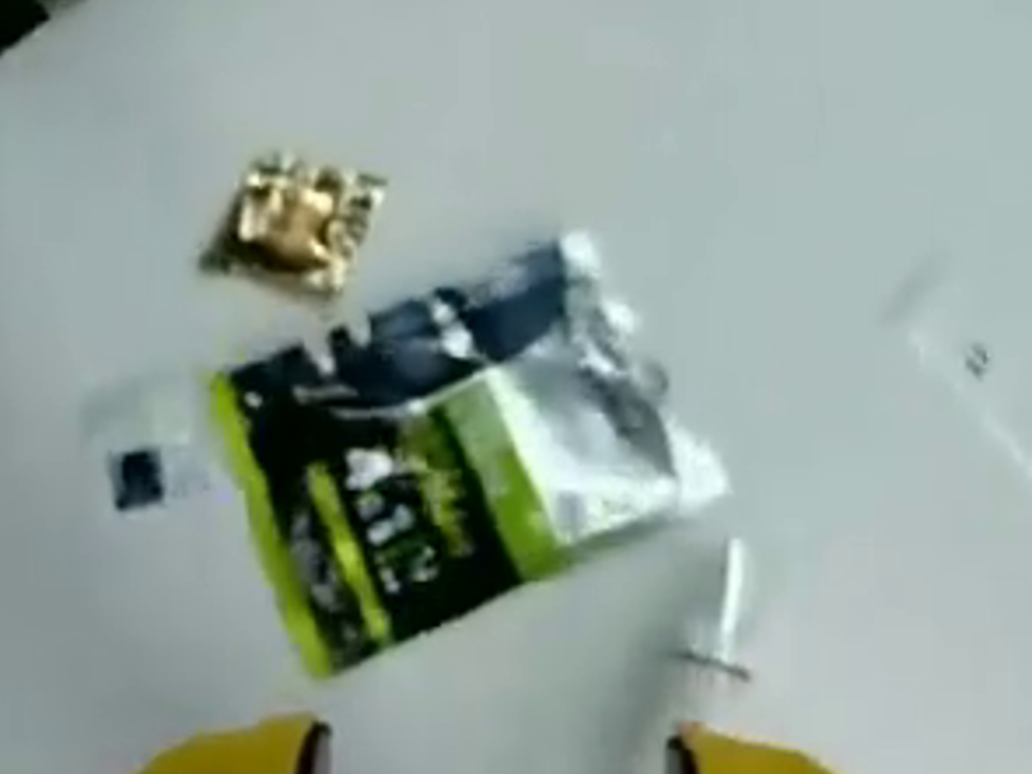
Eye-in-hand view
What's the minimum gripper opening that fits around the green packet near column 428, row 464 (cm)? ~15.5 centimeters
